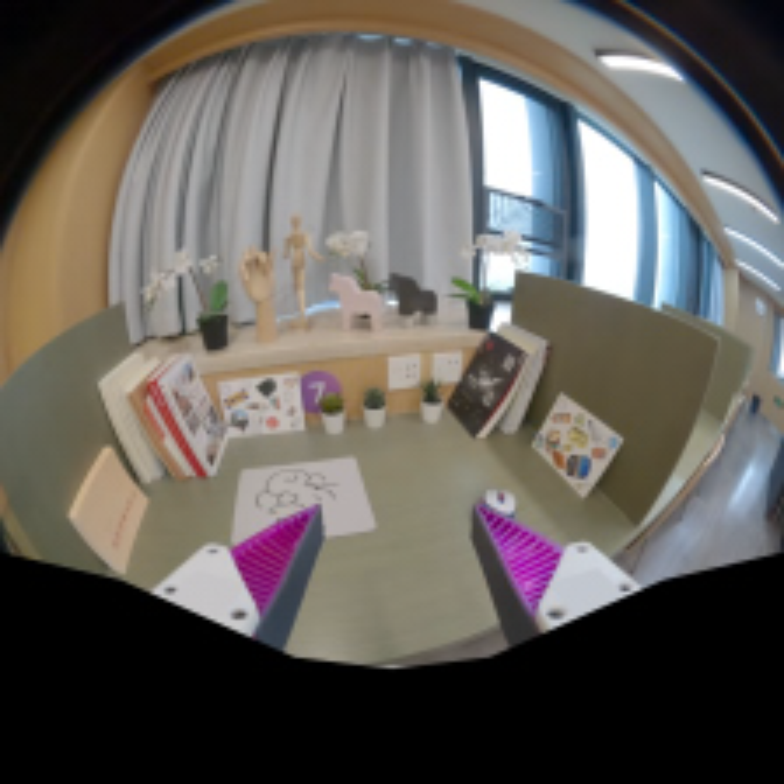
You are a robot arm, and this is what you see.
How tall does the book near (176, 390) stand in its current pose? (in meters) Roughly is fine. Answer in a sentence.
It stands 0.23 metres high.
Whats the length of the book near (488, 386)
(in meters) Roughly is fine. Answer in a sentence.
It's 0.24 metres long.
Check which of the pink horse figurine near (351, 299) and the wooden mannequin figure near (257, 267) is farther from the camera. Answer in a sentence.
The pink horse figurine is deeper.
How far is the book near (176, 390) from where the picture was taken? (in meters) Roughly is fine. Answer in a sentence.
Its depth is about 0.51 metres.
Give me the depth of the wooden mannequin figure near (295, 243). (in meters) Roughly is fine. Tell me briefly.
0.73 metres or so.
